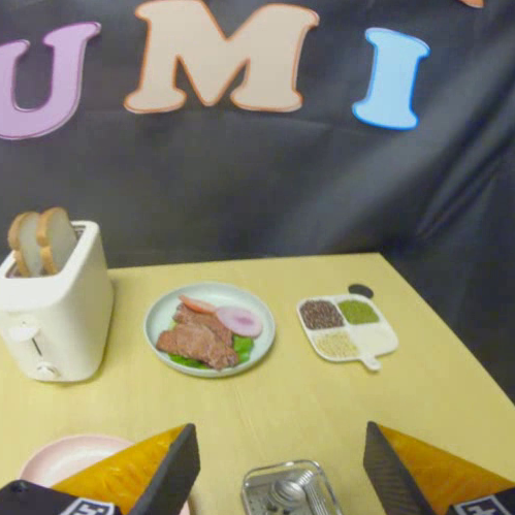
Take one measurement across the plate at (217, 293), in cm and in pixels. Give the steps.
Real size ≈ 20.6 cm
Opposite edges: (145, 329), (275, 329)
Apparent size = 275 - 145 = 130 px
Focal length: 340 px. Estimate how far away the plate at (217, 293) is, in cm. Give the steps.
Distance = focal length × real size / apparent size = 340 × 20.6 / 130 = 53.9 cm
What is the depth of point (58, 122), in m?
0.457
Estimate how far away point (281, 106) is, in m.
0.583
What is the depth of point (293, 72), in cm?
52.9
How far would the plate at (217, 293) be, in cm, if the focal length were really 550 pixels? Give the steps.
Distance = focal length × real size / apparent size = 550 × 20.6 / 130 = 87.2 cm
